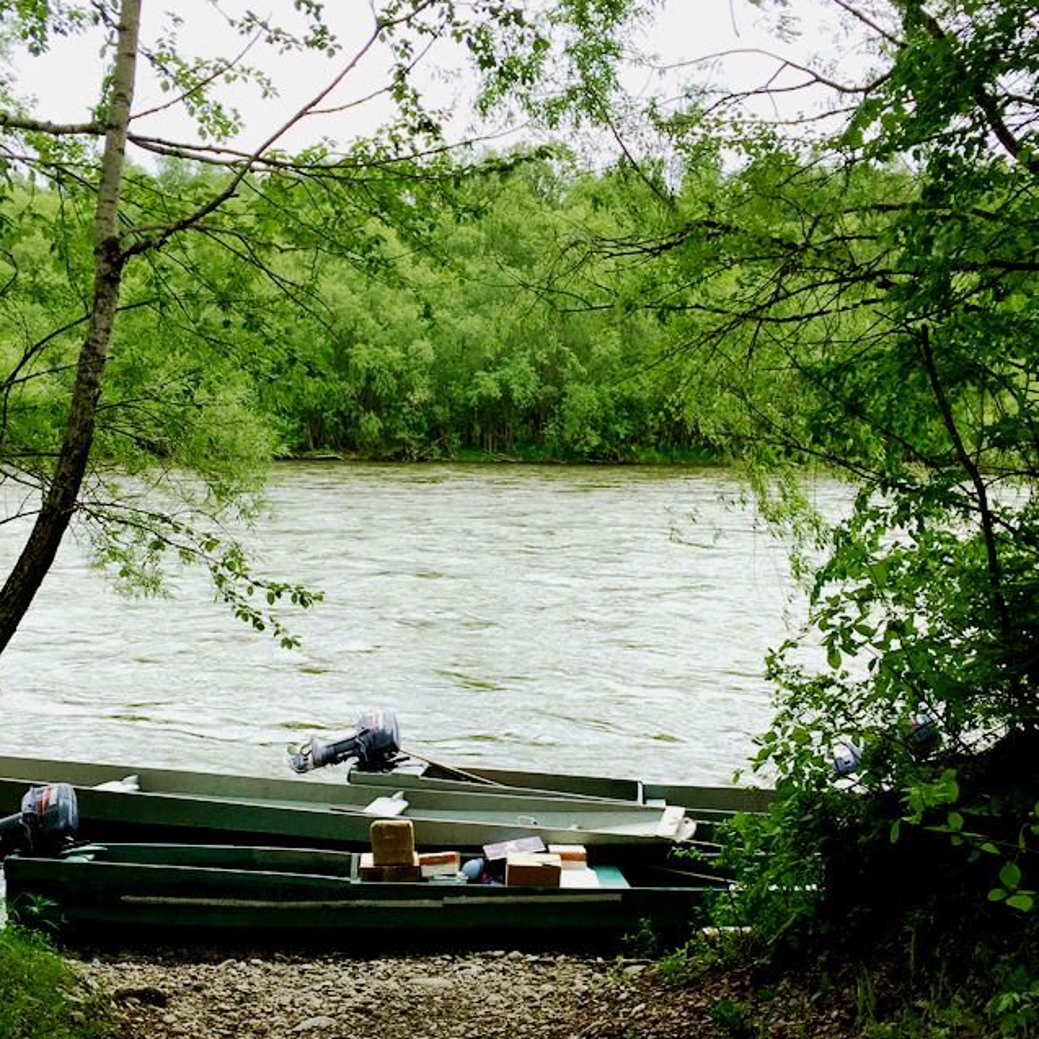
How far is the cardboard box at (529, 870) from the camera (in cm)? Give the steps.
Opposite edges: (505, 869), (561, 871)
True size ≈ 35.3 cm
Size in the image = √((561 − 505)² + (871 − 869)²) = 56 px
Focal length ≈ 1210 px
Distance from the camera = focal length × true size ÷ size in the image = 1210 × 35.3 ÷ 56 = 762.7 cm
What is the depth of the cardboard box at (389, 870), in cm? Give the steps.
Opposite edges: (358, 868), (421, 871)
True size ≈ 40.0 cm
Size in the image = √((421 − 358)² + (871 − 868)²) = 63 px
Distance from the camera = focal length × true size ÷ size in the image = 1210 × 40.0 ÷ 63 = 768.3 cm
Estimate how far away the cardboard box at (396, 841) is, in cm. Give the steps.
Opposite edges: (393, 818), (393, 865)
True size ≈ 30.0 cm
Size in the image = 865 − 818 = 47 px
Distance from the camera = focal length × true size ÷ size in the image = 1210 × 30.0 ÷ 47 = 772.3 cm
